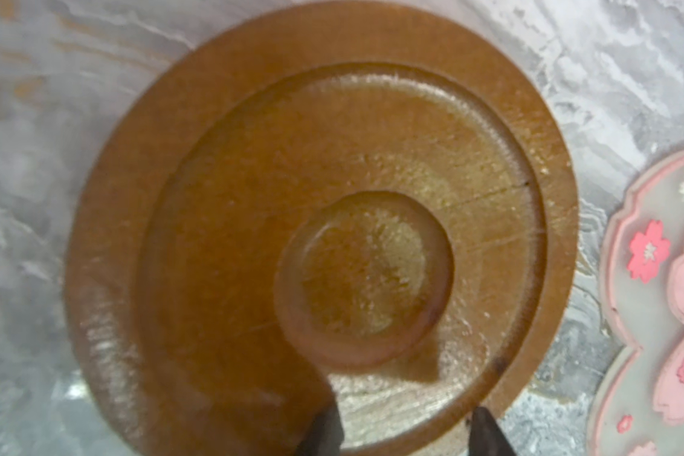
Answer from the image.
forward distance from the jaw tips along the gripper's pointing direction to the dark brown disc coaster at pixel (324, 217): 13 millimetres
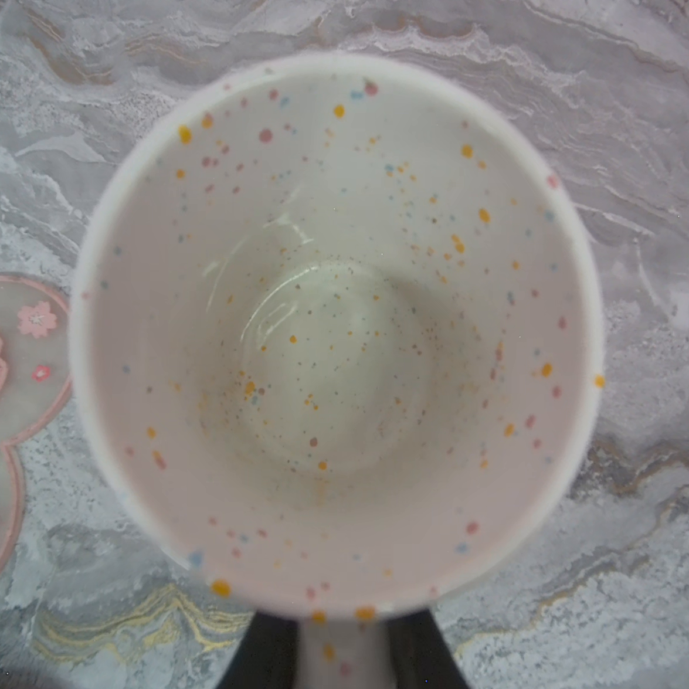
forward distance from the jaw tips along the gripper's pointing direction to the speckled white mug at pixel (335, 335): 80 millimetres
